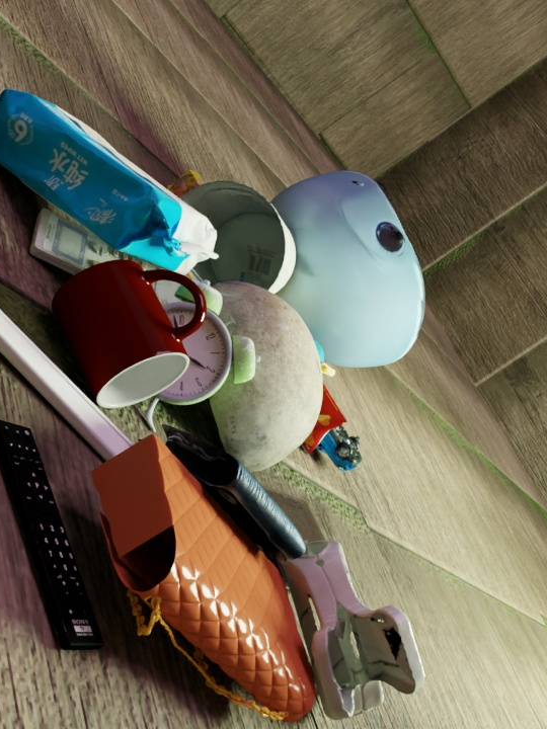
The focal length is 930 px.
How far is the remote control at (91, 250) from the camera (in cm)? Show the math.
Edges: (36, 221), (177, 300)
Actual size across the view ~ 13.1 cm
Size in pixels = sqrt((177 - 36)**2 + (300 - 221)**2) = 162 px
Distance = focal length * actual size / size in pixels = 930 * 13.1 / 162 = 75.2 cm
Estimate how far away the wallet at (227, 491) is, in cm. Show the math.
Edges: (176, 428), (296, 558)
Actual size across the view ~ 12.1 cm
Size in pixels = sqrt((296 - 176)**2 + (558 - 428)**2) = 177 px
Distance = focal length * actual size / size in pixels = 930 * 12.1 / 177 = 63.6 cm
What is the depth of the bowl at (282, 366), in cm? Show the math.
Edges: (265, 289), (253, 472)
Actual size across the view ~ 16.6 cm
Size in pixels = sqrt((265 - 253)**2 + (472 - 289)**2) = 183 px
Distance = focal length * actual size / size in pixels = 930 * 16.6 / 183 = 84.4 cm
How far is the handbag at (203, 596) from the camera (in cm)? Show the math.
Edges: (96, 467), (312, 708)
Actual size across the view ~ 19.6 cm
Size in pixels = sqrt((312 - 96)**2 + (708 - 467)**2) = 324 px
Distance = focal length * actual size / size in pixels = 930 * 19.6 / 324 = 56.3 cm
